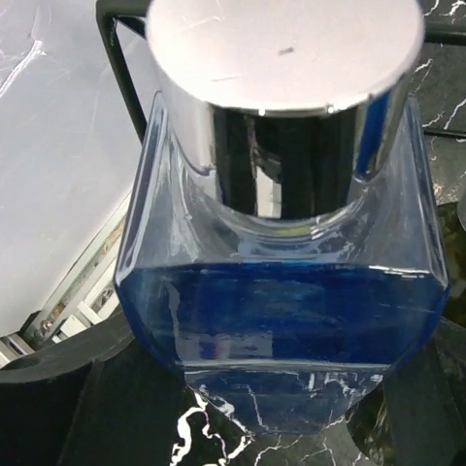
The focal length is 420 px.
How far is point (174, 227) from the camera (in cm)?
7.3
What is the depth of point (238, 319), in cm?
7.6
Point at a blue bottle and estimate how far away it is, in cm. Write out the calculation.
Position in the image: (281, 282)
Opposite edges: (128, 216), (435, 216)
Size in the image = 435 - 128 = 307 px
True size: about 5.5 cm
Depth = focal length * true size / size in the image = 420 * 5.5 / 307 = 7.5 cm
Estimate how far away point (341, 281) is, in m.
0.069
